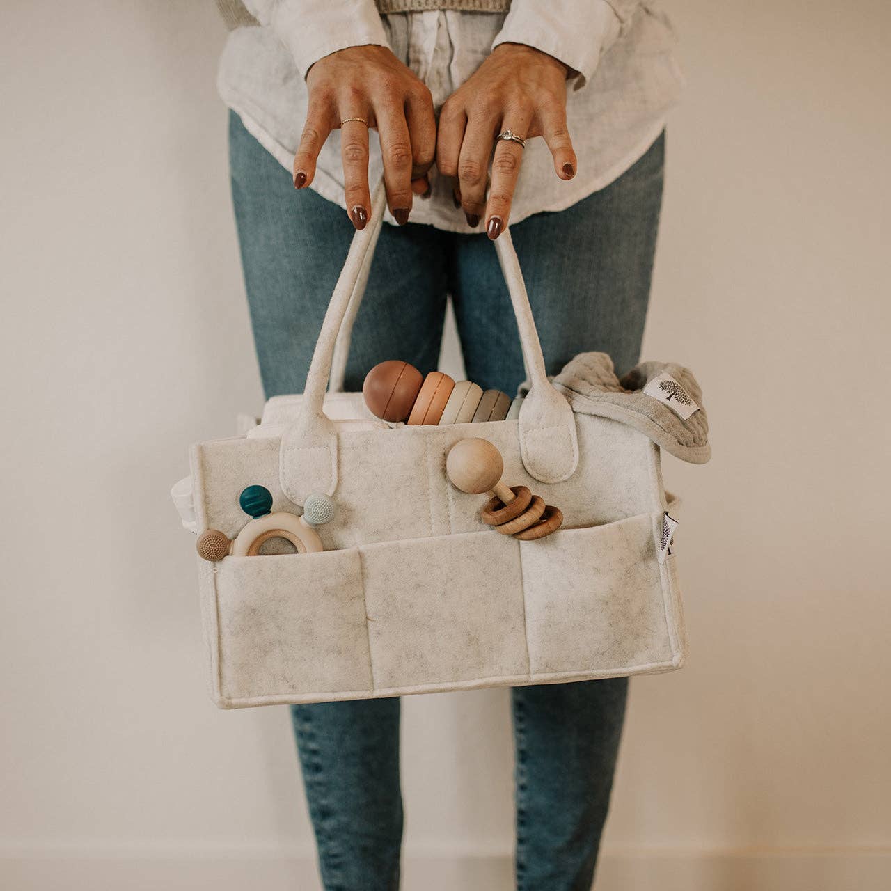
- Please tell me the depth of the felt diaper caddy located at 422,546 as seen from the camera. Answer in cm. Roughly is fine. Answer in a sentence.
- The camera sees the felt diaper caddy located at 422,546 at a depth of 85 cm.
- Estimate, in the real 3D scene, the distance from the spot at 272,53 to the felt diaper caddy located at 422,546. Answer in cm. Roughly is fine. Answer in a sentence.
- The actual distance between the spot at 272,53 and the felt diaper caddy located at 422,546 is close to 41 cm.
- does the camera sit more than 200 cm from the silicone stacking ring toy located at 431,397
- No
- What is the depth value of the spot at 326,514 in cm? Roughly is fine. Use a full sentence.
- The distance between the camera and the spot at 326,514 comes out to 83 cm.
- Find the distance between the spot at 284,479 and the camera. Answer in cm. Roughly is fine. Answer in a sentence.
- Along the camera's viewing axis, the spot at 284,479 is 84 cm out.
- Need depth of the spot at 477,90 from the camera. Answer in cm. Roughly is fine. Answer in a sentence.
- The range from the camera to the spot at 477,90 is 84 cm.
